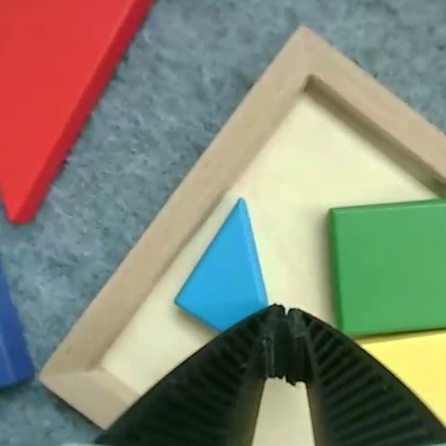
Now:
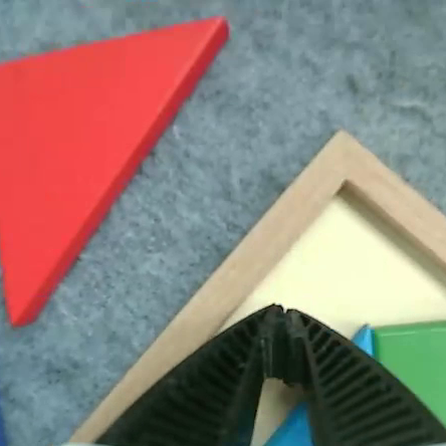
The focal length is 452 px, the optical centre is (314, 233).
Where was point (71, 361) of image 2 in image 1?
[71, 255]
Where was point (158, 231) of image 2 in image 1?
[139, 134]
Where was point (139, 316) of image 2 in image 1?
[129, 213]
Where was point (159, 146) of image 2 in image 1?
[131, 50]
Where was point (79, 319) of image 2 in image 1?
[74, 218]
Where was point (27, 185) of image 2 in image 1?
[12, 92]
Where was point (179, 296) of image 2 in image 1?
[163, 194]
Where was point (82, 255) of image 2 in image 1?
[69, 159]
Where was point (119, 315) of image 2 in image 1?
[110, 213]
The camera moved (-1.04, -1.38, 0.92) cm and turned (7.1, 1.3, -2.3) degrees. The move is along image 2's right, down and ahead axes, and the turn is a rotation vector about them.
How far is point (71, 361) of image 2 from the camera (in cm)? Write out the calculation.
In image 1: (71, 255)
Lens distortion: small
With the camera's turn undone = (71, 255) rotated by (-7.1, -1.3, 2.3) degrees = (53, 302)
Disparity in y = 302 - 361 = -59 px
Pixels from centre = 302 - 233 = 69 px
Depth = (focal length * move down - pixels from centre * move ahead) / disparity = (452 * (-1.38) - 69 * 0.92) / (-59) = (-623.76 - 63.48) / (-59) = -687.24 / (-59) = 11.6 cm
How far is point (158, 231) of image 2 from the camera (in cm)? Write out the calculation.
In image 1: (139, 134)
Lens distortion: small
With the camera's turn undone = (139, 134) rotated by (-7.1, -1.3, 2.3) degrees = (134, 184)
Disparity in y = 184 - 231 = -47 px
Pixels from centre = 184 - 233 = -49 px
Depth = (focal length * move down - pixels from centre * move ahead) / disparity = (452 * (-1.38) - (-49) * 0.92) / (-47) = (-623.76 - (-45.08)) / (-47) = -578.68 / (-47) = 12.3 cm
